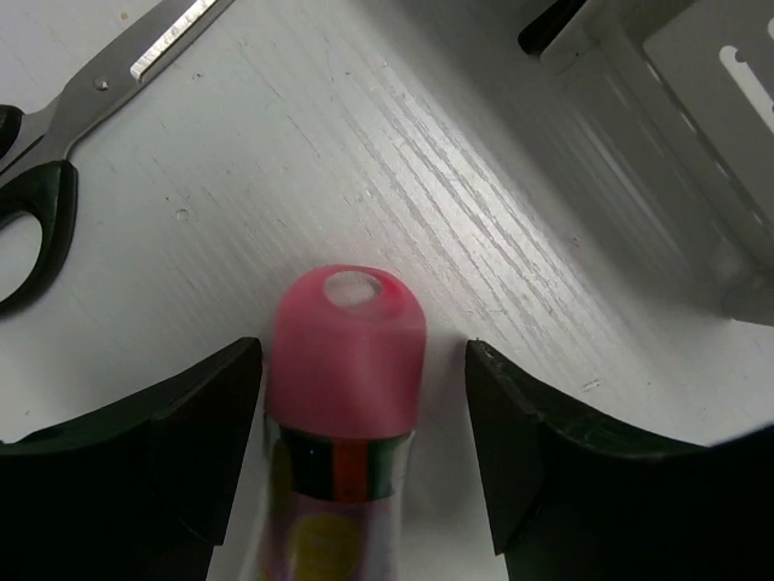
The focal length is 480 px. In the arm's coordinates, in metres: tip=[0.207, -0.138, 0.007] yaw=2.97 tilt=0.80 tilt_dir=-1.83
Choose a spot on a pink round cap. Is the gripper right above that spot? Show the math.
Pink round cap: pixel (351, 329)
Where the gripper would land: (360, 348)
Gap right in the picture ≈ -0.004 m
Gap up in the picture ≈ 0.010 m
Picture right, in the arm's axes = (cos(yaw), sin(yaw)) = (cos(2.97), sin(2.97)) = (-0.985, 0.171)
Picture up, in the arm's axes = (-sin(yaw), cos(yaw)) = (-0.171, -0.985)
Move = gap right * picture right + gap up * picture up = -0.004 * (-0.985, 0.171) + 0.010 * (-0.171, -0.985) = (0.002, -0.011) m
Target = tip + move = (0.207, -0.138) + (0.002, -0.011) = (0.209, -0.149) m
Distance to move = sqrt(0.002^2 + (-0.011)^2) = 0.011 m
Lined up (within 0.02 m)? 0.011 < 0.02, so yes
